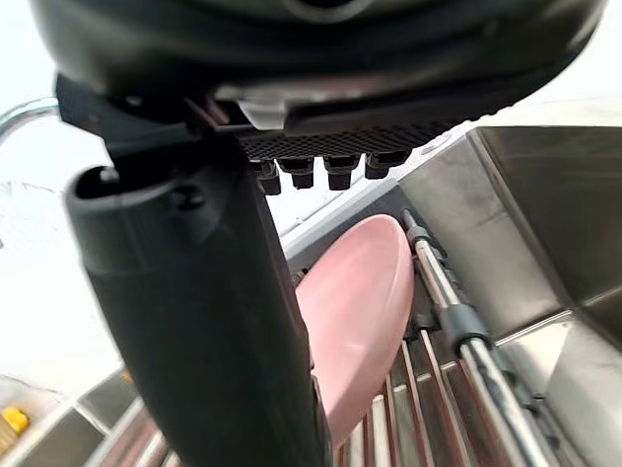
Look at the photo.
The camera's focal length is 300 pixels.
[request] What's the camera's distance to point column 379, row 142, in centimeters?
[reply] 8.3 cm.
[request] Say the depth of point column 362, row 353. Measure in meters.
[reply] 0.128 m.
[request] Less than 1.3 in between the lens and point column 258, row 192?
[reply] No.
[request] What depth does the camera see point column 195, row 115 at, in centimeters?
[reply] 5.6 cm.
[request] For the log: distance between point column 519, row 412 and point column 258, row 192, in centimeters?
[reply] 9.7 cm.
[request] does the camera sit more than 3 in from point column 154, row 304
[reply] No.
